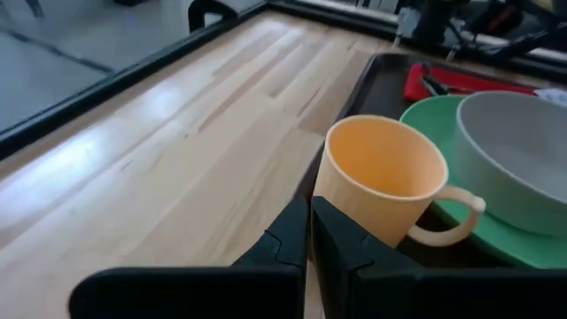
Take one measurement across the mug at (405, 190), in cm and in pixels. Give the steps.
True size: about 12.9 cm
Opposite edges: (326, 136), (469, 233)
Apparent size = sqrt((469 - 326)^2 + (233 - 136)^2) = 173 px
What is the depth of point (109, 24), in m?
2.59
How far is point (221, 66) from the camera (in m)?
0.46
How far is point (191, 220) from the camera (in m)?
0.26
